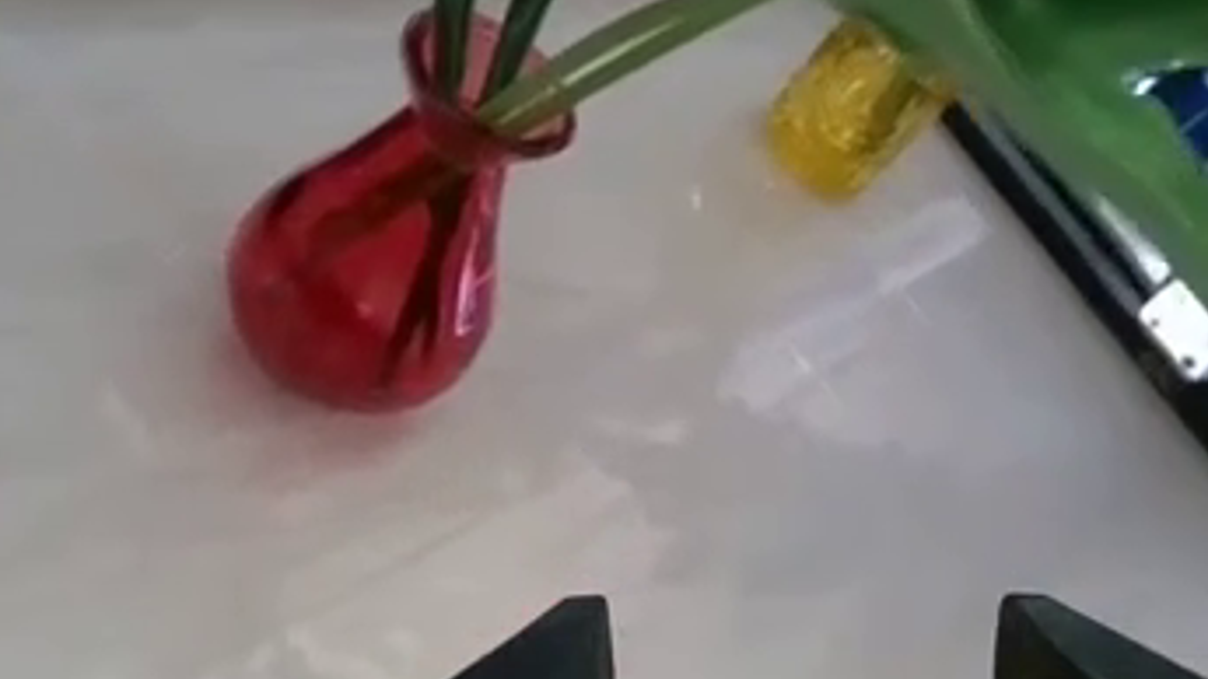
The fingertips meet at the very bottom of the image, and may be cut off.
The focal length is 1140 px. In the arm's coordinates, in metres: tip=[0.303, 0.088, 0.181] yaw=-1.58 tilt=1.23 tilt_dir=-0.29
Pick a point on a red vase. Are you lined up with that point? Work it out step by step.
Red vase: at (372, 271)
Spot straight below the gripper: below the image
Offset right in the image ≈ -0.027 m
Offset up in the image ≈ 0.168 m
Image right, in the arm's axes = (cos(yaw), sin(yaw)) = (cos(-1.58), sin(-1.58)) = (-0.009, -1.000)
Image up, in the arm's axes = (-sin(yaw), cos(yaw)) = (1.000, -0.009)
Move = offset right × image right + offset up × image up = -0.027 × (-0.009, -1.000) + 0.168 × (1.000, -0.009) = (0.168, 0.025) m
Target = tip + move = (0.303, 0.088) + (0.168, 0.025) = (0.471, 0.113) m
Distance to move = √(0.168² + 0.025²) = 0.170 m
Lined up (within 0.02 m)? 0.170 ≥ 0.02, so no
